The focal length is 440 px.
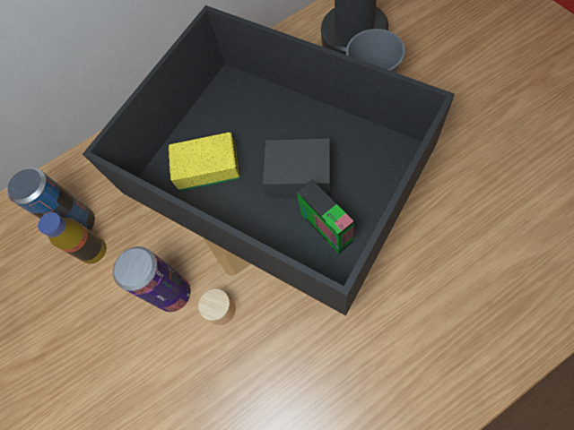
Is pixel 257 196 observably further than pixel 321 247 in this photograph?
Yes

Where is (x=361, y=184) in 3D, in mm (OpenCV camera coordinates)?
(112, -45, 658)

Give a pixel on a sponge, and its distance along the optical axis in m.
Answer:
(204, 161), 0.659 m

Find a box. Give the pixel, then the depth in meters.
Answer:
[295,166], 0.631 meters

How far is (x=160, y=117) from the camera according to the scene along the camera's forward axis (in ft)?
2.269

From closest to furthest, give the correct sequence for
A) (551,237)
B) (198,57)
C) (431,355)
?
(431,355), (551,237), (198,57)

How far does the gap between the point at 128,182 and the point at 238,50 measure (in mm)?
298

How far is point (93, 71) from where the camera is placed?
1.017 metres

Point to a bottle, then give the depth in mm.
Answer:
(73, 237), 589 mm

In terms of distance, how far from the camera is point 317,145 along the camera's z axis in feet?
2.100

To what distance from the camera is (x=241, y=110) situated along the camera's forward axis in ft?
2.421

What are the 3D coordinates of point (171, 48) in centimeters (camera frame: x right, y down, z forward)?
(-17.1, -24.7, 65.2)

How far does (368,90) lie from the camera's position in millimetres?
639

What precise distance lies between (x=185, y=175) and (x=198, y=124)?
123mm

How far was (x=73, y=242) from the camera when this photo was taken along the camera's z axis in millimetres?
592

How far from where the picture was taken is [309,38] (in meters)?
0.788

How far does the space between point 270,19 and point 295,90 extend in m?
0.583

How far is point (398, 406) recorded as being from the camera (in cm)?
53.6

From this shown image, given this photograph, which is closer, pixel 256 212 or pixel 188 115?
pixel 256 212

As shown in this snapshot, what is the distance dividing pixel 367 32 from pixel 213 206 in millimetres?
351

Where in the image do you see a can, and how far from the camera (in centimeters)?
(47, 197), 57.6 centimeters
